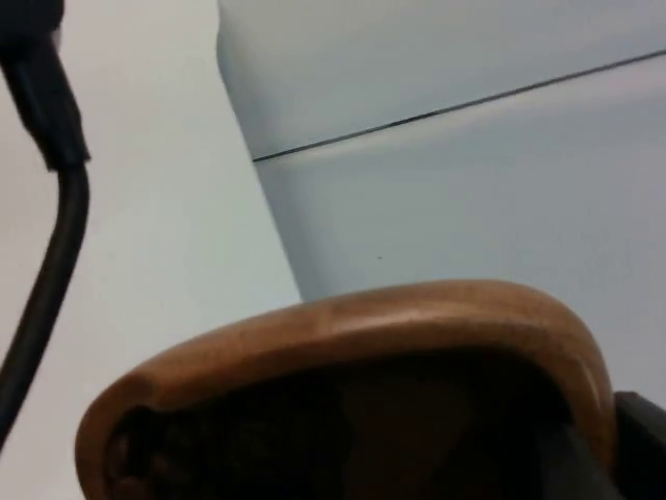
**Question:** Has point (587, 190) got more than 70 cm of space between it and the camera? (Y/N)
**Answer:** N

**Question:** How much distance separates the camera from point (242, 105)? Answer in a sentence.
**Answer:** Along the camera's viewing axis, point (242, 105) is 55.6 cm out.

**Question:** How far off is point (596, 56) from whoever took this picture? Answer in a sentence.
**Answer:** Looking through the camera, point (596, 56) is about 40.1 cm away.

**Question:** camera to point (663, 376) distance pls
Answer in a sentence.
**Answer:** Point (663, 376) is at a depth of 47.1 cm.

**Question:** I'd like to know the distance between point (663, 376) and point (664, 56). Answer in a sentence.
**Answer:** distance from point (663, 376) to point (664, 56) is roughly 22.8 cm

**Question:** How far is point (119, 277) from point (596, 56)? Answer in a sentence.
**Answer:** A string stretched from point (119, 277) to point (596, 56) would measure 33.7 cm.

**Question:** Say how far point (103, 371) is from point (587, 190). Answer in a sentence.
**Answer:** Between point (103, 371) and point (587, 190), the distance is 34.4 cm.

